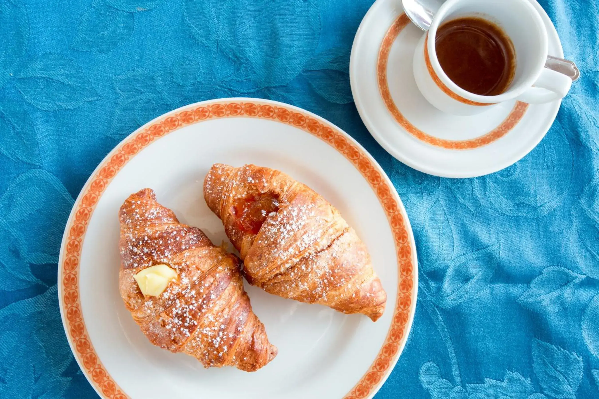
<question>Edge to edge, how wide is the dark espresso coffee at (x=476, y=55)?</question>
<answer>2.0 inches</answer>
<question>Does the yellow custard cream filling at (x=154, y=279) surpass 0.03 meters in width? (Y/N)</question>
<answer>N</answer>
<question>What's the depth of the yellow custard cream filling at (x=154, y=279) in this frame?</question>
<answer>11.3 inches</answer>
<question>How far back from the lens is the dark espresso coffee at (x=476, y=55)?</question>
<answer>12.8 inches</answer>
